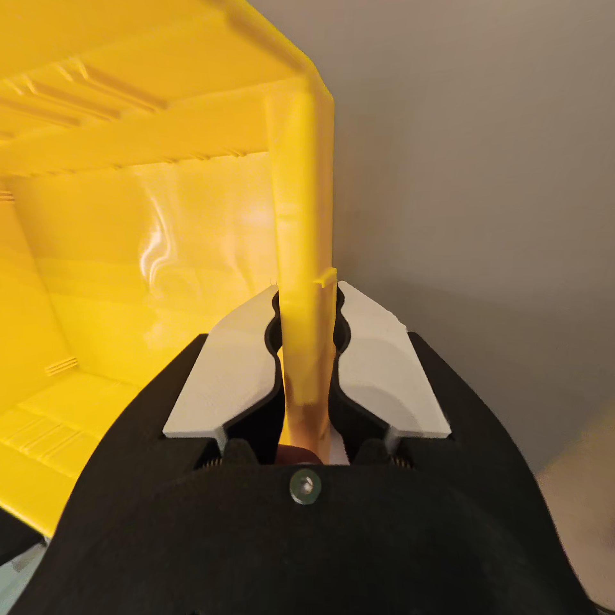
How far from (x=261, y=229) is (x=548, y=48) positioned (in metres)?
0.130

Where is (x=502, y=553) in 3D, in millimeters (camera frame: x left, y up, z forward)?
(-31, -39, 41)

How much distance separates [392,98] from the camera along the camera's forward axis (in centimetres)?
10.8

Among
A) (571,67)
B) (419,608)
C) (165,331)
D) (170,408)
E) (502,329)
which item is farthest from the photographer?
(165,331)

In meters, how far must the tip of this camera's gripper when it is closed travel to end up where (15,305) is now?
0.280

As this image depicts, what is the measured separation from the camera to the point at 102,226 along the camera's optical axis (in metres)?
0.188

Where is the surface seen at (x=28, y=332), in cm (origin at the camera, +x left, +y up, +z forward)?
(25.9, -2.3, 24.0)

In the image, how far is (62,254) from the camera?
8.53 inches

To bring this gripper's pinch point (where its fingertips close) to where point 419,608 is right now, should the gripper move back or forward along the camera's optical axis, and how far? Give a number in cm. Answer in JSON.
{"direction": "back", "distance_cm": 10.7}

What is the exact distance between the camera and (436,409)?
0.220 feet

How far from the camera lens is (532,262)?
0.110m

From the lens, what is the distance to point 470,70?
0.317ft

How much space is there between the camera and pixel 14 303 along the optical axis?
233 millimetres

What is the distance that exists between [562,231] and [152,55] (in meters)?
0.154

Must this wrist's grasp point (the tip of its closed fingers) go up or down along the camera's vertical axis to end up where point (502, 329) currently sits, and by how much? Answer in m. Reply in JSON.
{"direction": "down", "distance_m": 0.020}

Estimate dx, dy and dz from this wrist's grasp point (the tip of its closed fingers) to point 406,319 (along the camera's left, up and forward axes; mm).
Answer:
(-53, -16, -5)

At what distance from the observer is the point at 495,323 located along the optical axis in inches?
4.85

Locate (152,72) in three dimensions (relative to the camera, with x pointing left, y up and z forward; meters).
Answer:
(0.048, 0.072, 0.079)

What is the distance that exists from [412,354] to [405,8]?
0.129m

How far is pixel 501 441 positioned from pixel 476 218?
91 millimetres

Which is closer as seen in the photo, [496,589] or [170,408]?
[496,589]

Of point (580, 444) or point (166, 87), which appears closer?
point (166, 87)

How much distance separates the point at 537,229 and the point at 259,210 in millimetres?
126

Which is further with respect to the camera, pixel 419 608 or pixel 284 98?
pixel 284 98

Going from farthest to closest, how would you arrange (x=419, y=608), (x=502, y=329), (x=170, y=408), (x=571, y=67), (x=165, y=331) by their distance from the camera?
(x=165, y=331)
(x=502, y=329)
(x=571, y=67)
(x=170, y=408)
(x=419, y=608)

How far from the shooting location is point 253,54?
0.069 metres

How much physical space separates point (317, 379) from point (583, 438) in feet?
0.454
